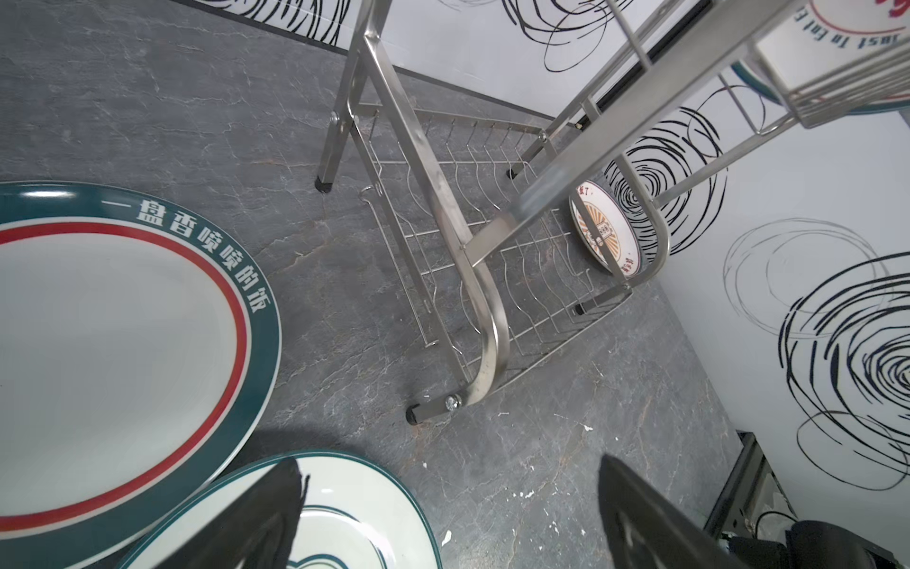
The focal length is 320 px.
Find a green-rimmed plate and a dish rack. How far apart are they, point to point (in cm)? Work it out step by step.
Green-rimmed plate: pixel (140, 330), depth ~ 20.1 cm
Dish rack: pixel (469, 277), depth ~ 17.6 cm
Difference across the image ~ 21.0 cm
Depth difference = 20.1 - 17.6 = 2.5 cm
Total distance = sqrt(difference across the image**2 + depth difference**2) = sqrt(21.0**2 + 2.5**2) = 21.1 cm
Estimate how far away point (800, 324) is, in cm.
56.5
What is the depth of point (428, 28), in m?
0.473
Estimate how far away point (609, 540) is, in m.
0.088
